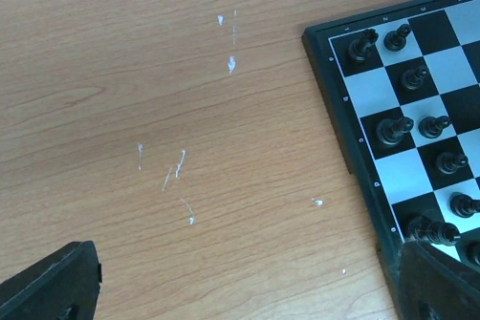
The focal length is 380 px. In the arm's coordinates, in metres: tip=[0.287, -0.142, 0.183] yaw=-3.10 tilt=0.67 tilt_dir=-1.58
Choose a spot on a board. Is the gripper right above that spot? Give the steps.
Board: at (465, 36)
Going straight down, the gripper lands at: (239, 236)
Error right in the picture ≈ 0.170 m
Error up in the picture ≈ 0.146 m
Picture right, in the arm's axes = (cos(yaw), sin(yaw)) = (cos(-3.10), sin(-3.10)) = (-0.999, -0.042)
Picture up, in the arm's axes = (-sin(yaw), cos(yaw)) = (0.042, -0.999)
Move = error right · picture right + error up · picture up = 0.170 · (-0.999, -0.042) + 0.146 · (0.042, -0.999) = (-0.164, -0.153) m
Goal = tip + move = (0.287, -0.142) + (-0.164, -0.153) = (0.123, -0.295) m
Distance to move = √((-0.164)² + (-0.153)²) = 0.224 m
Lined up (within 0.02 m)? 0.224 ≥ 0.02, so no
